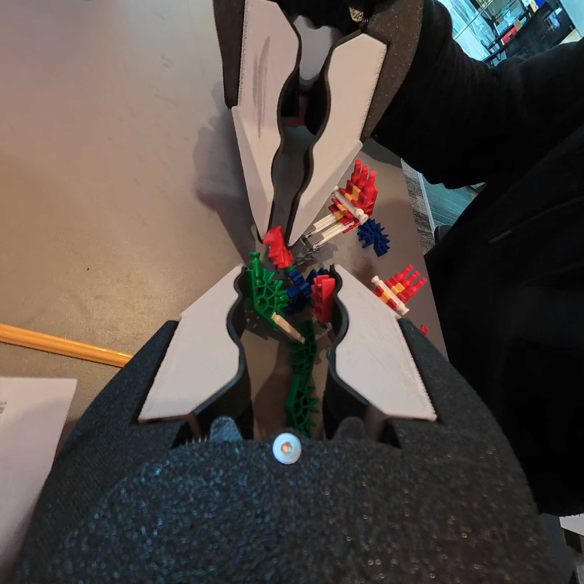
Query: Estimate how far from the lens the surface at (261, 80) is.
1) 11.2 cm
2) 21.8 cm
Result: 1
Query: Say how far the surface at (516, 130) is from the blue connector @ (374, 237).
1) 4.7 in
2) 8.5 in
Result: 2
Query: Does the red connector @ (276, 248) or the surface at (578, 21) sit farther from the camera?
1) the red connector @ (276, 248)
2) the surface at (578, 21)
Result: 2
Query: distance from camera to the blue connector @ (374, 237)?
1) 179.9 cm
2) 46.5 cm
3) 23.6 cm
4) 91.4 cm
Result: 3
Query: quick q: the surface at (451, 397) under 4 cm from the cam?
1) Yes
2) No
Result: 2
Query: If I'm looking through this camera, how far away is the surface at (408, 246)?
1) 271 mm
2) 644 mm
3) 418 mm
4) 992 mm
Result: 1
